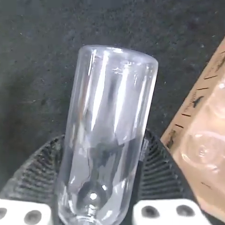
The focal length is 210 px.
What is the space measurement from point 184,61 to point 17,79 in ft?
0.478

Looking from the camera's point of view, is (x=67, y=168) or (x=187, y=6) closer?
(x=67, y=168)

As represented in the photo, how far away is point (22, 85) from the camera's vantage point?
0.612 feet

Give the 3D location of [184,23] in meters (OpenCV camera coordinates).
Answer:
(0.060, -0.074, 0.179)

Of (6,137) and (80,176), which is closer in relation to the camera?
(80,176)

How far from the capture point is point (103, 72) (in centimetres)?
10.6

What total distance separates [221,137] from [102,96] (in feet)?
0.402

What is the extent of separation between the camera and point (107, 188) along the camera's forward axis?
11.3 cm

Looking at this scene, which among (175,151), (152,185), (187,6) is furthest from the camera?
(187,6)

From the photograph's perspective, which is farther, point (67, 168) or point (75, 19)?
point (75, 19)

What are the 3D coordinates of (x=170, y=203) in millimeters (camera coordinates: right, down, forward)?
(21, 33, 79)

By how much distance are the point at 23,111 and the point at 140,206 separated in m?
0.147

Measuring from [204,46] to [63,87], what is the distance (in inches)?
4.90

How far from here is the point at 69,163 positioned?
111 mm

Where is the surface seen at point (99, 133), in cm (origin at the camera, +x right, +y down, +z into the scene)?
(-0.7, 1.1, 10.9)

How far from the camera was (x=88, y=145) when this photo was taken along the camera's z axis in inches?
4.32

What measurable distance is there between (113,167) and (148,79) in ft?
0.164

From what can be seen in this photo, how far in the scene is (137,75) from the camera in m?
0.109

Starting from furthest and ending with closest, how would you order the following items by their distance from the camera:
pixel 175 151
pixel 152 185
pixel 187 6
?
1. pixel 187 6
2. pixel 175 151
3. pixel 152 185

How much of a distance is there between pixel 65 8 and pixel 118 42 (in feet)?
0.177

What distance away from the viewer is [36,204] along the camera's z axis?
7.9 centimetres

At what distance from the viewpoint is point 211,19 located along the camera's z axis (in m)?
0.178

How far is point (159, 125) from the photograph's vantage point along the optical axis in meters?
0.186
